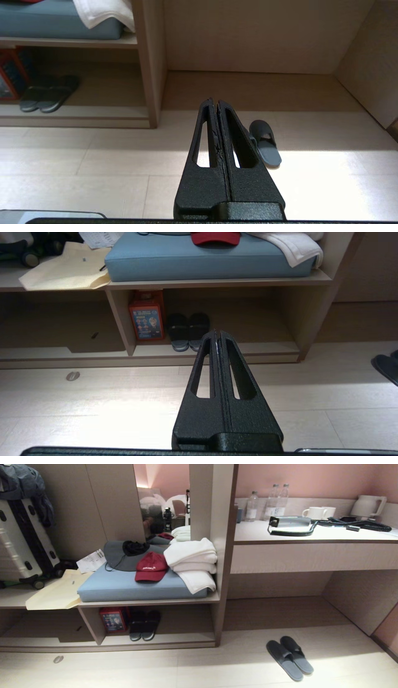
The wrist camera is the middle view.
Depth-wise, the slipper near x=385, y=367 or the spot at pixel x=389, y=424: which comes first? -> the spot at pixel x=389, y=424
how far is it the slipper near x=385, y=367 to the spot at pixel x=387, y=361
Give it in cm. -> 4 centimeters
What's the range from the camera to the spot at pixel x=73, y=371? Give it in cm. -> 96 centimeters
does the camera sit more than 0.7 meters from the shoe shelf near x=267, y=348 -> yes
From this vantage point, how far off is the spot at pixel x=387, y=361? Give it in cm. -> 95 centimeters
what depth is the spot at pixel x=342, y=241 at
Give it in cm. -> 65 centimeters
